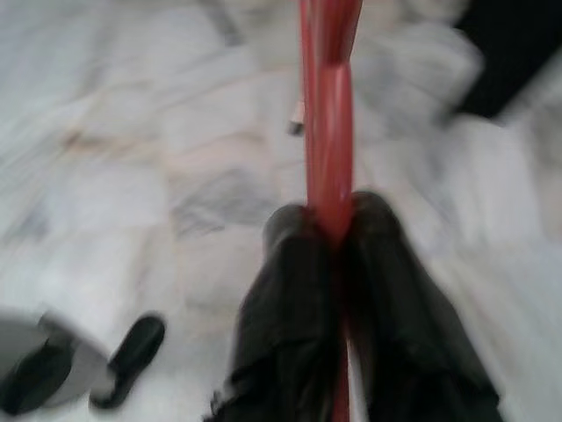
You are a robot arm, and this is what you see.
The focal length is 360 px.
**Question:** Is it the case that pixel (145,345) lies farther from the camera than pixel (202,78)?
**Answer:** no

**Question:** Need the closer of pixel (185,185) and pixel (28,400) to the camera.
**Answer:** pixel (28,400)

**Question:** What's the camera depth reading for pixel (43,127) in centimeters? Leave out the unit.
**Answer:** 84.9

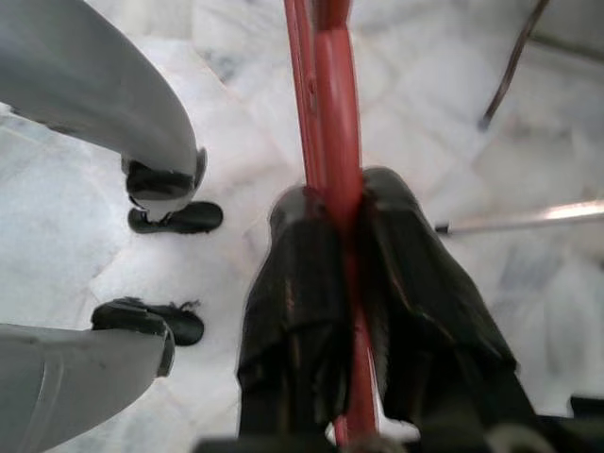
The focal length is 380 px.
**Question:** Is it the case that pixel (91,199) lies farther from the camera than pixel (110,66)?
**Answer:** yes

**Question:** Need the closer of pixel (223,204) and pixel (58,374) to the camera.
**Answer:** pixel (58,374)

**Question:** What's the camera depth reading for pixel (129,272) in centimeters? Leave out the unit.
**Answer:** 71.1

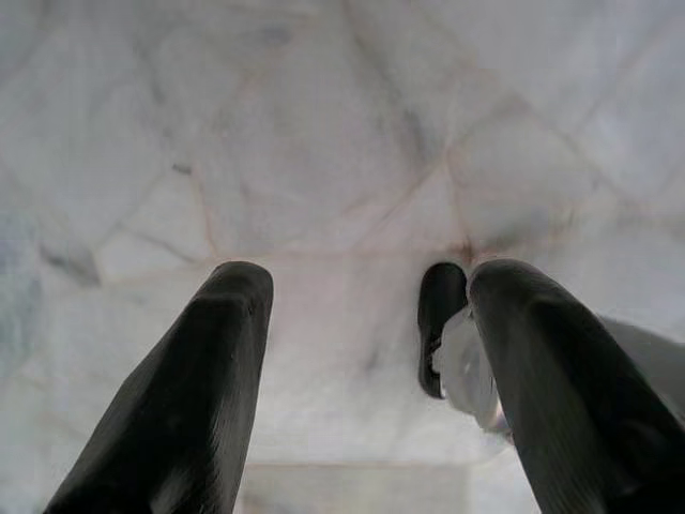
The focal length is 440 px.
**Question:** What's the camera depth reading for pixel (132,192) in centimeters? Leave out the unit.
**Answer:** 67.0

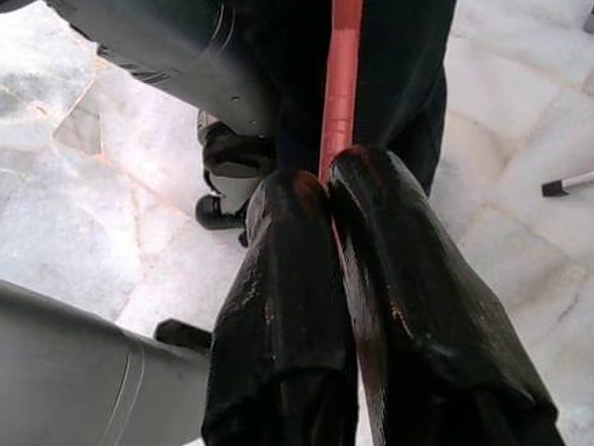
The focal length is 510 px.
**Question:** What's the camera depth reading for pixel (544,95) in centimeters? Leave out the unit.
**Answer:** 91.1

